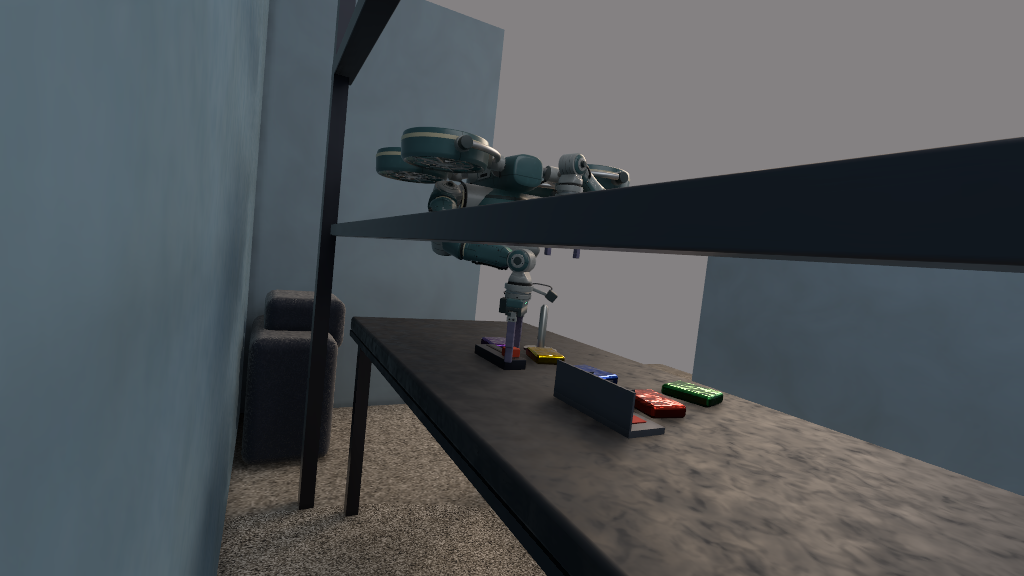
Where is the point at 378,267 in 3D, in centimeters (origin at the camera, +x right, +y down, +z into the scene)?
(-80.0, -12.3, 276.9)

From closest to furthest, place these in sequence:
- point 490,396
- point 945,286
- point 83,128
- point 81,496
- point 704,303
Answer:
1. point 83,128
2. point 81,496
3. point 490,396
4. point 945,286
5. point 704,303

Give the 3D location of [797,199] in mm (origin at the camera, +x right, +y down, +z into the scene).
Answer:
(123, -38, 200)

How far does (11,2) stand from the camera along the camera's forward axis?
0.115 meters

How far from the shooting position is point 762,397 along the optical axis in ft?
11.547

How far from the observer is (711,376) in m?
3.924

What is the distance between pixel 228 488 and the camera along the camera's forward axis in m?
1.715

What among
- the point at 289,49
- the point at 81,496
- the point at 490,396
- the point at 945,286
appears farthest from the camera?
the point at 945,286

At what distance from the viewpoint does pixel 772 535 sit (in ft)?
1.633

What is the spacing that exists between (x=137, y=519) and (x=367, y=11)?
1183mm

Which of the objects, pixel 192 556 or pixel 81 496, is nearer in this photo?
pixel 81 496

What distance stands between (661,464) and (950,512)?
1.193ft

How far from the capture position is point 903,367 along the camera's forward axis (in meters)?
2.766

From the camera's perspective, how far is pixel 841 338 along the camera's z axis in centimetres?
306.9

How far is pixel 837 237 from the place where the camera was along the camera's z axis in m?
0.185

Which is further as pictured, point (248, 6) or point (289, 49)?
point (289, 49)

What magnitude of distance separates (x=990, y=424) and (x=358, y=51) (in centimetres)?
345.2

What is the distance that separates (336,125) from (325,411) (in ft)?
3.978

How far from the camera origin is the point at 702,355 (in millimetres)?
4017

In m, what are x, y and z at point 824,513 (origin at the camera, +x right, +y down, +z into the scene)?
(0.379, 0.273, 0.560)

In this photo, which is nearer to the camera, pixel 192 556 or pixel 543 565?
pixel 543 565

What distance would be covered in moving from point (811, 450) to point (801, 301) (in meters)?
2.988

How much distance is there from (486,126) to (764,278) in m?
2.396
